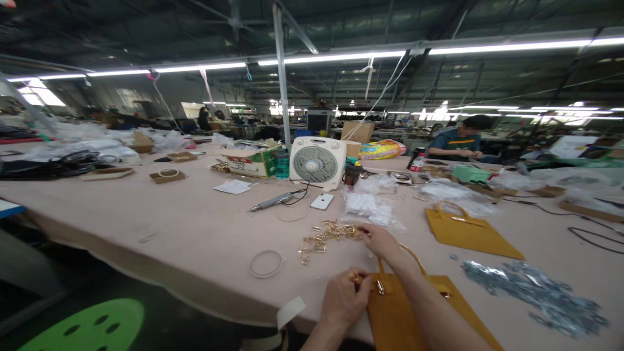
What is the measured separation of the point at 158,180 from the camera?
2.987ft

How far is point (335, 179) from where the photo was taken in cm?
81.8

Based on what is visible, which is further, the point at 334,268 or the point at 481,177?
the point at 481,177

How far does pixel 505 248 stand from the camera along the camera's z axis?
519 millimetres

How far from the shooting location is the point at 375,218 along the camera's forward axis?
598mm

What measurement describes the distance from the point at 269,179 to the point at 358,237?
667mm

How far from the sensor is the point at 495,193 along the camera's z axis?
2.870 feet

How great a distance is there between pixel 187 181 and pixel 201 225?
53.7cm

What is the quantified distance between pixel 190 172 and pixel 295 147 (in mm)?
811

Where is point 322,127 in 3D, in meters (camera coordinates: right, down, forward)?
(0.207, -1.962, 4.793)

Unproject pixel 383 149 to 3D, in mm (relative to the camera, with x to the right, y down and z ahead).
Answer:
(715, -352, 1609)

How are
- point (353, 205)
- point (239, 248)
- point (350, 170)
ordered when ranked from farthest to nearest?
point (350, 170), point (353, 205), point (239, 248)

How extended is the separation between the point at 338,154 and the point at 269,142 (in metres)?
0.432

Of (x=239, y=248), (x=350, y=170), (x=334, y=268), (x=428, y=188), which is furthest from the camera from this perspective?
(x=428, y=188)

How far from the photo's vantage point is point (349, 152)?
1245 mm

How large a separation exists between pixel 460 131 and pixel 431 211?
6.765 feet

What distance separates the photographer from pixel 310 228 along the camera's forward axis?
0.554m

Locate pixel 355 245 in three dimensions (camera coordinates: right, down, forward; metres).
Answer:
(0.130, 0.302, 0.490)

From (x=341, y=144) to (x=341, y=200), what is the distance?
1.195 ft

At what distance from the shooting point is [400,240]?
1.635 feet

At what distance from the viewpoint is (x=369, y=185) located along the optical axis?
0.818m

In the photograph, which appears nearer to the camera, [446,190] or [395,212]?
[395,212]
